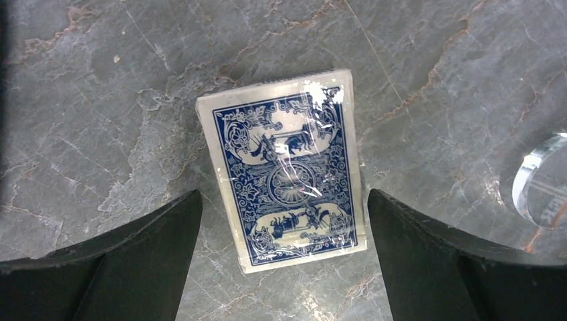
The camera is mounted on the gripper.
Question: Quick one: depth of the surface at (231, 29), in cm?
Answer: Seen from the camera, the surface at (231, 29) lies at a depth of 12.9 cm.

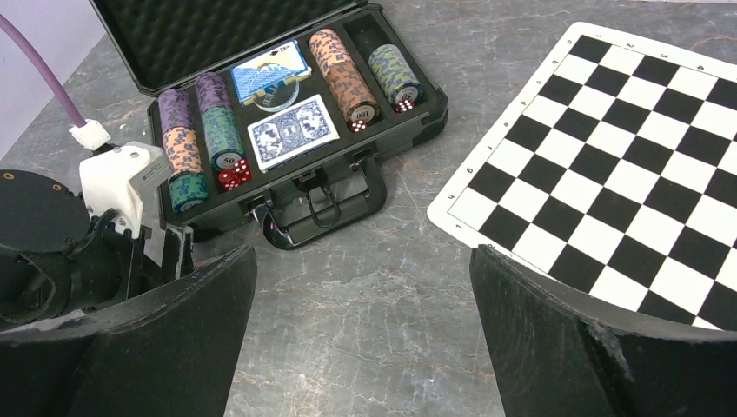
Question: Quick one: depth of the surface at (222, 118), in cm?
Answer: Seen from the camera, the surface at (222, 118) lies at a depth of 42.4 cm.

